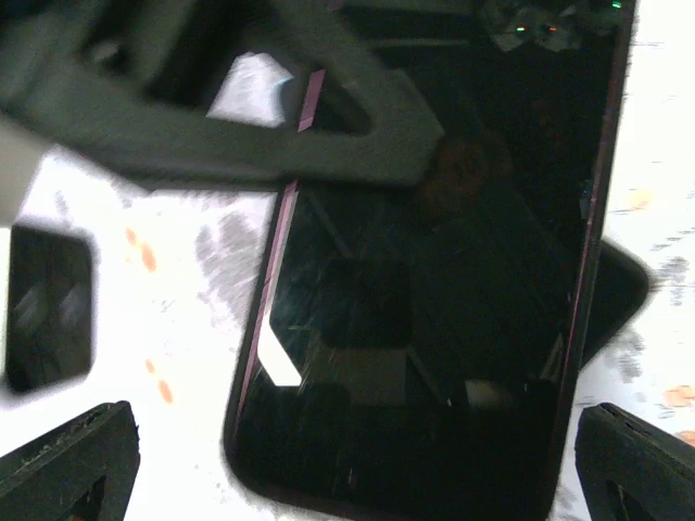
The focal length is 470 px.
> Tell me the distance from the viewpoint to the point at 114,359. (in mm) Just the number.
619
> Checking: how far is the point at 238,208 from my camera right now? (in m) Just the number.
0.406
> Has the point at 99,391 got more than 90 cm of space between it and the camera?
No.
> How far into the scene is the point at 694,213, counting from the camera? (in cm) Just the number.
20.4
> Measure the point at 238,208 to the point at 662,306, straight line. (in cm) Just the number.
31.4
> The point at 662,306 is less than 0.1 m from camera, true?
No.
